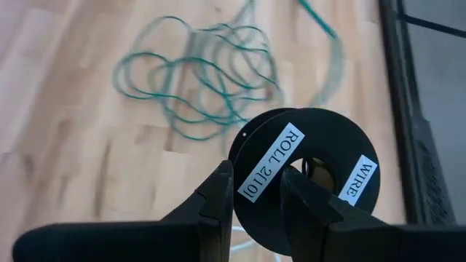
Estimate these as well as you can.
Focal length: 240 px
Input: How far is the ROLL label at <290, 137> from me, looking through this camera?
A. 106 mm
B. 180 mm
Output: A
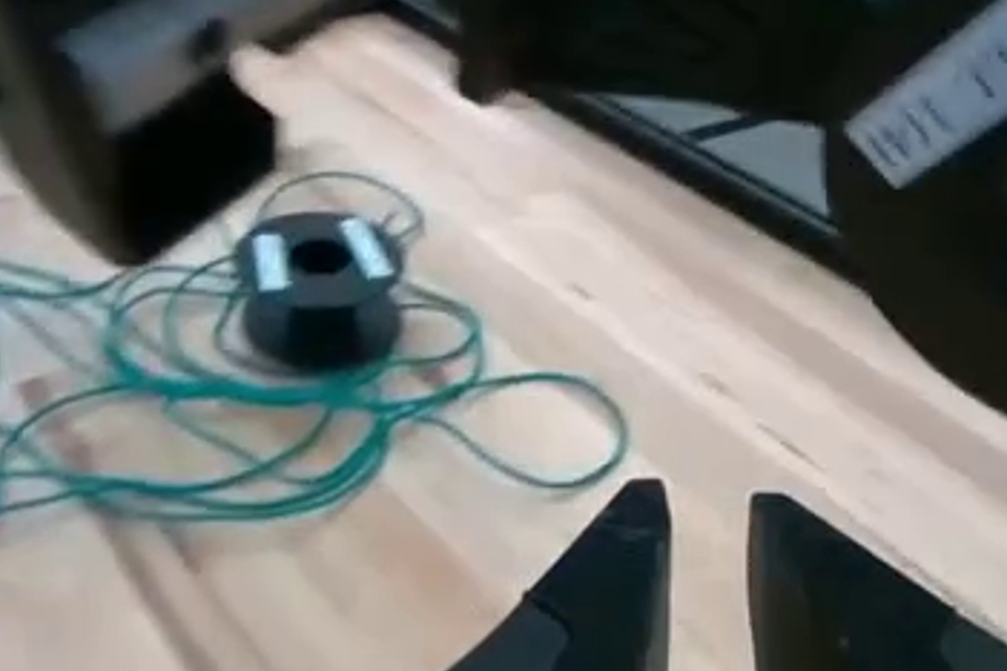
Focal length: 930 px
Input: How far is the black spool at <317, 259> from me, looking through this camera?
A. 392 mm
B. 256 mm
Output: A
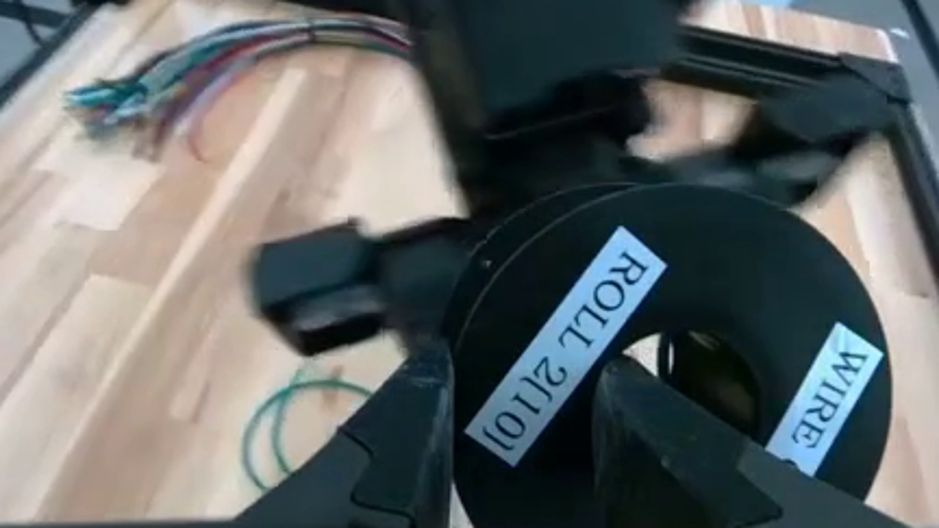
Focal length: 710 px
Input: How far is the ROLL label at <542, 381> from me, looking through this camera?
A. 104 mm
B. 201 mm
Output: A
